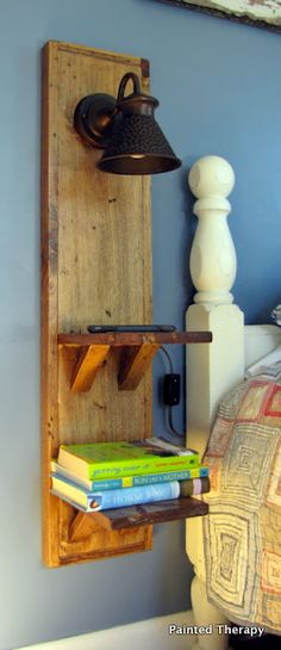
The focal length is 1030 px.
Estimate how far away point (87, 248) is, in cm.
164.8
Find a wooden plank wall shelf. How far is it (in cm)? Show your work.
Pixel: (99, 296)
Endpoints: (77, 45), (102, 557)
Size in the image = sqrt((102 - 77)^2 + (557 - 45)^2) = 513 px
True size: about 81.8 cm
Distance from the camera = focal length * true size / size in the image = 1030 * 81.8 / 513 = 164.2 cm
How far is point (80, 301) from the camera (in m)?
1.639
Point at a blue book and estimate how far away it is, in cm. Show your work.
Pixel: (127, 478)
Endpoints: (51, 475), (207, 475)
Size in the image = 207 - 51 = 156 px
True size: about 22.9 cm
Distance from the camera = focal length * true size / size in the image = 1030 * 22.9 / 156 = 151.2 cm
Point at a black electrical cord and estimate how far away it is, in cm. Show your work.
Pixel: (167, 407)
Endpoints: (162, 346), (174, 434)
Size in the image = sqrt((174 - 162)^2 + (434 - 346)^2) = 89 px
True size: about 15.2 cm
Distance from the camera = focal length * true size / size in the image = 1030 * 15.2 / 89 = 175.9 cm
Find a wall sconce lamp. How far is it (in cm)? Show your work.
Pixel: (125, 131)
Endpoints: (89, 96), (164, 171)
Size in the image = sqrt((164 - 89)^2 + (171 - 96)^2) = 106 px
True size: about 15.9 cm
Distance from the camera = focal length * true size / size in the image = 1030 * 15.9 / 106 = 154.5 cm
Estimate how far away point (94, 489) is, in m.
1.471
